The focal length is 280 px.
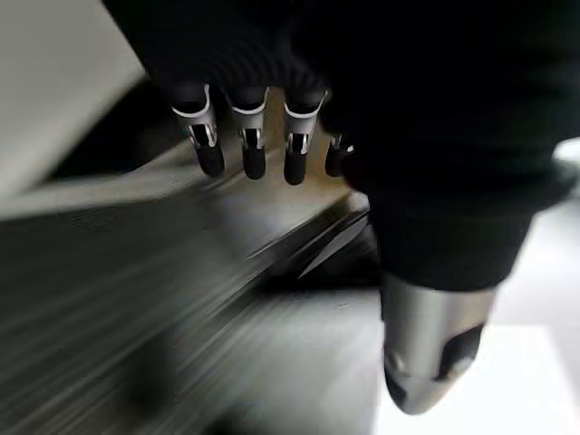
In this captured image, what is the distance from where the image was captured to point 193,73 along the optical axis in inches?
3.27

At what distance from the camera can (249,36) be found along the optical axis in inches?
2.61

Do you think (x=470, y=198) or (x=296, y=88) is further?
(x=296, y=88)

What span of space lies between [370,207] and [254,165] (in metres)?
0.129

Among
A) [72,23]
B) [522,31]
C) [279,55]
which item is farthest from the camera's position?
[72,23]

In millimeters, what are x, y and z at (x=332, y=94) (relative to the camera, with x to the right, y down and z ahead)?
(9, -32, 66)

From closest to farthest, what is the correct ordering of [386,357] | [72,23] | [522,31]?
[522,31] → [386,357] → [72,23]

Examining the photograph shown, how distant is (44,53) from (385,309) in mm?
262

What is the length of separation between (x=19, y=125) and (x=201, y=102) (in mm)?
231

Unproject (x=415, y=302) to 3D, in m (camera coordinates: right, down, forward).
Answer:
(0.029, 0.017, 0.068)

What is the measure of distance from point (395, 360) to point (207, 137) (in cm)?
13.8

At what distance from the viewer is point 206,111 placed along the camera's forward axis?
0.139 m

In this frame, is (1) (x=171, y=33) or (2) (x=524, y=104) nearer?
(2) (x=524, y=104)

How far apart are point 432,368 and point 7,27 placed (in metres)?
0.269

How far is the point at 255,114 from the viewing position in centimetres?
14.1

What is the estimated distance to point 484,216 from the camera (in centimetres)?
4.8

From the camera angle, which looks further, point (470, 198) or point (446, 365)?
point (446, 365)

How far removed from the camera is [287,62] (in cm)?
7.1

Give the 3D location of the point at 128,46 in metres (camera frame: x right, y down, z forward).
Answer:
(-0.124, -0.139, 0.213)

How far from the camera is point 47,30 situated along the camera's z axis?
17.2 cm

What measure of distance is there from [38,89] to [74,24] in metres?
0.073

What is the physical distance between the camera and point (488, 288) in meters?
0.061

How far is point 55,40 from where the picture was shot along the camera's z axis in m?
0.183
